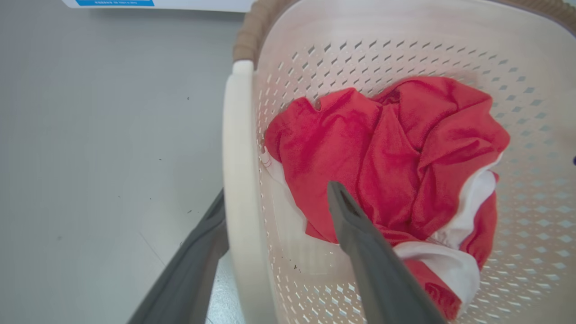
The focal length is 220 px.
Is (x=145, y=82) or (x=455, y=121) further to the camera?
(x=145, y=82)

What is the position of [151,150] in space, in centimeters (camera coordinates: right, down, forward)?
(-13.4, -0.4, 21.4)

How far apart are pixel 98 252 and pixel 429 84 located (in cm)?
35.0

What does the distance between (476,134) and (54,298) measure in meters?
0.400

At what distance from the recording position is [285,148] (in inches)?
8.67

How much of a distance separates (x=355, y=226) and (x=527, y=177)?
0.822 ft

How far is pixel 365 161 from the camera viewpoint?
0.688 feet

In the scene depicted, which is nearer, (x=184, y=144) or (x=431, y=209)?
(x=431, y=209)

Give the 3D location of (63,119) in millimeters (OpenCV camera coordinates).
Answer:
(-217, -35, 202)

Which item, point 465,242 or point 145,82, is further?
point 145,82

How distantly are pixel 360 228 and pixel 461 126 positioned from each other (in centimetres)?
16.6

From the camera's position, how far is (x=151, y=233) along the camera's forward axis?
8.18 inches

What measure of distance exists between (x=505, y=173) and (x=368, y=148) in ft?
0.502

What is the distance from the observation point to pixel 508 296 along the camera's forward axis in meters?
0.166

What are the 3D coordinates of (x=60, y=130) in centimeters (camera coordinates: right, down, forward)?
(-21.9, -2.4, 20.1)

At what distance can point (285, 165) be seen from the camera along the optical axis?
22.3cm

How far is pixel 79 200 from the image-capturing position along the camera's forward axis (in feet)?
0.652

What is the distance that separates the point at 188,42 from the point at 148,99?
0.246 ft

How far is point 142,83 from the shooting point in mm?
219

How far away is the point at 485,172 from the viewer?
161 millimetres

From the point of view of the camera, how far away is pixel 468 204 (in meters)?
0.157
